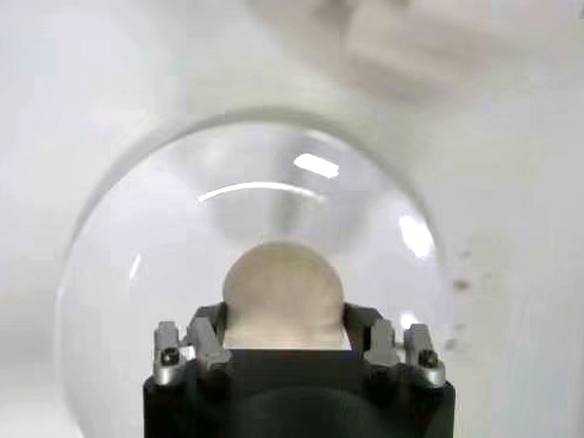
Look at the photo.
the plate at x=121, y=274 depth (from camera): 30.7 cm
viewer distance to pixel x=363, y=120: 36.4 cm
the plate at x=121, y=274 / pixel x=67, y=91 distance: 15.7 cm
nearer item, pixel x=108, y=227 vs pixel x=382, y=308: pixel x=108, y=227
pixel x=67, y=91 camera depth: 30.8 cm
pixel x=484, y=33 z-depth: 39.5 cm
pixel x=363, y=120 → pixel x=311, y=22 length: 10.1 cm
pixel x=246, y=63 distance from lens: 34.1 cm
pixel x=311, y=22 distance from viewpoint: 35.5 cm
